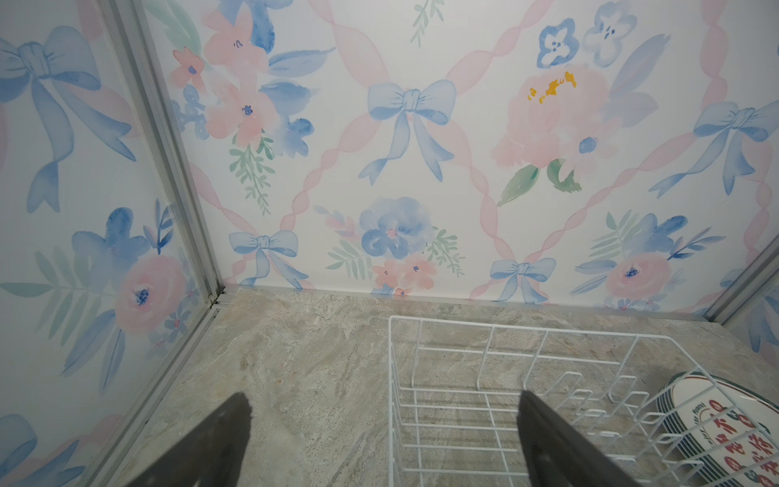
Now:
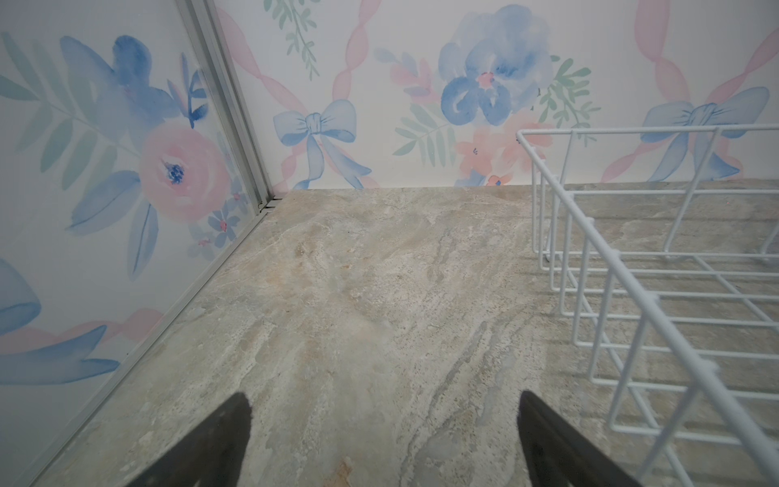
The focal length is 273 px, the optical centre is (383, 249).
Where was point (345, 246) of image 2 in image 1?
[279, 360]
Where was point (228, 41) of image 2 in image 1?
[196, 183]
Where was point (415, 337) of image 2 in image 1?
[319, 446]
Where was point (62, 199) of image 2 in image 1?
[60, 353]
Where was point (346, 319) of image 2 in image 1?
[275, 432]
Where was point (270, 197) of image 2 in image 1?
[220, 290]
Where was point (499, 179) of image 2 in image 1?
[403, 291]
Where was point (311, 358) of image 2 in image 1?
[248, 466]
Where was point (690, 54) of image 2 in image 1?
[511, 237]
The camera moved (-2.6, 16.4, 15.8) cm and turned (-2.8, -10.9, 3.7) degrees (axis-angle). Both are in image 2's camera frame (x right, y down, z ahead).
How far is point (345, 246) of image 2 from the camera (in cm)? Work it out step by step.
Same point in image 1: (279, 360)
Lens distortion: small, but non-square pixels can throw off triangulation
Depth by eye ≈ 34.0 cm
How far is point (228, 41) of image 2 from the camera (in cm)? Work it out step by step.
Same point in image 1: (196, 183)
Lens distortion: small, but non-square pixels can throw off triangulation
Depth by eye ≈ 40.0 cm
